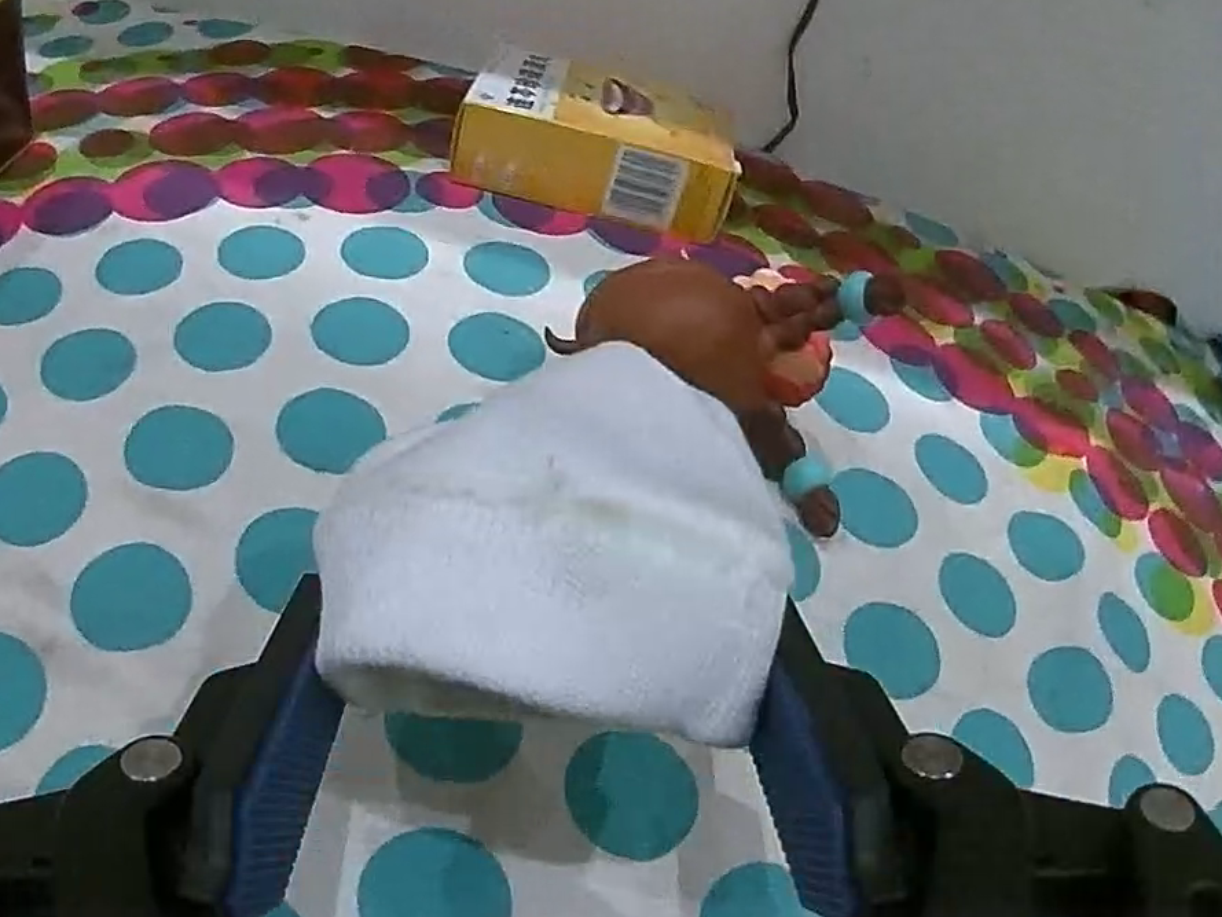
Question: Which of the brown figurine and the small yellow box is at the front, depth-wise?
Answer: Between the brown figurine and the small yellow box, the one closer to the camera is the brown figurine.

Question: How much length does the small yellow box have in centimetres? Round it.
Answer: Tip to tip, the small yellow box measures about 9 centimeters.

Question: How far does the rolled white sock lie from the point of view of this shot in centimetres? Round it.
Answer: The distance between the lens and the rolled white sock is 9 centimeters.

